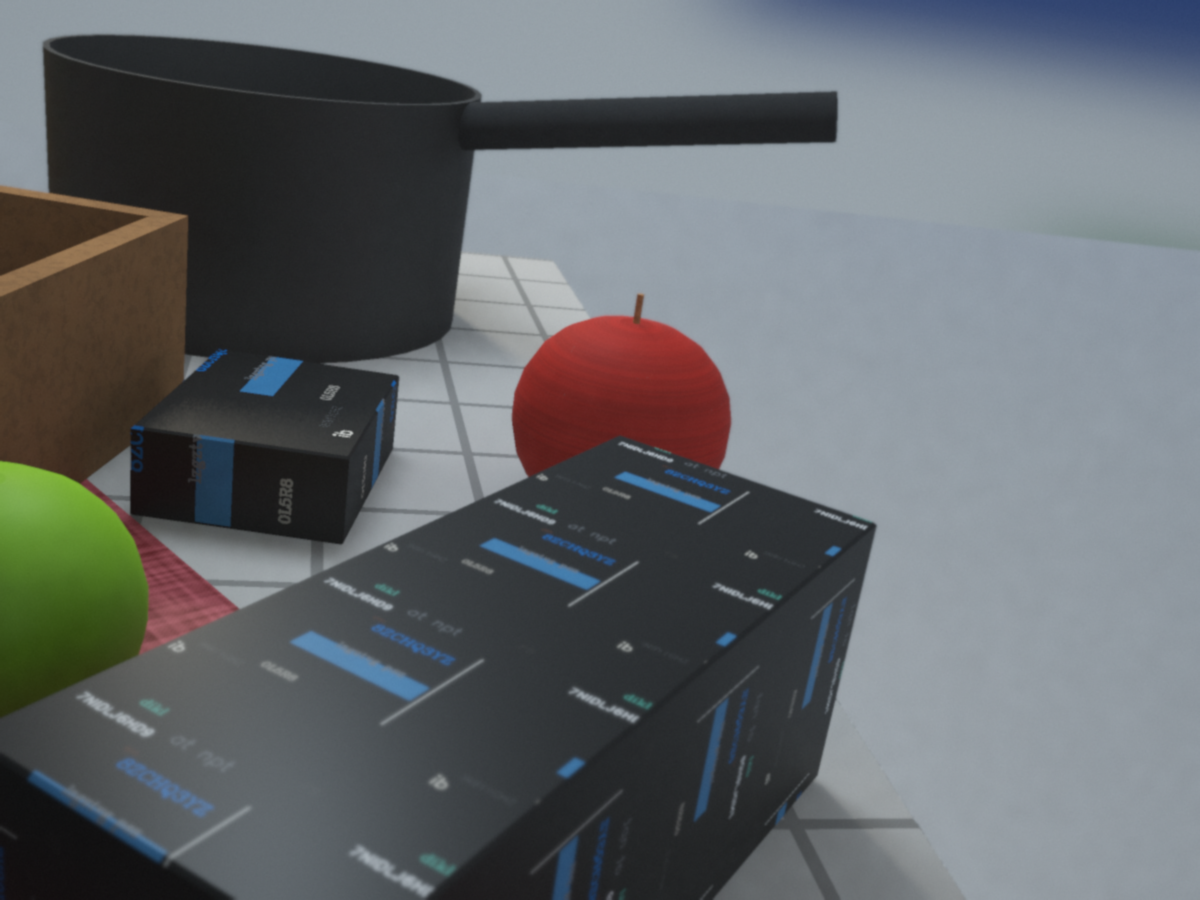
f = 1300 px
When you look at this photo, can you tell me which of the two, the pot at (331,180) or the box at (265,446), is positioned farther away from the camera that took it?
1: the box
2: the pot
2

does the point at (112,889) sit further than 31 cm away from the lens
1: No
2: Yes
1

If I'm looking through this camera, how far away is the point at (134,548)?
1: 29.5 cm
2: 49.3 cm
1

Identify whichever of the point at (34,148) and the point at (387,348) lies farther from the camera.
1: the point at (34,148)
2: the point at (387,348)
1

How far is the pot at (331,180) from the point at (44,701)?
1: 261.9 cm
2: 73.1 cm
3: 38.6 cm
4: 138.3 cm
3

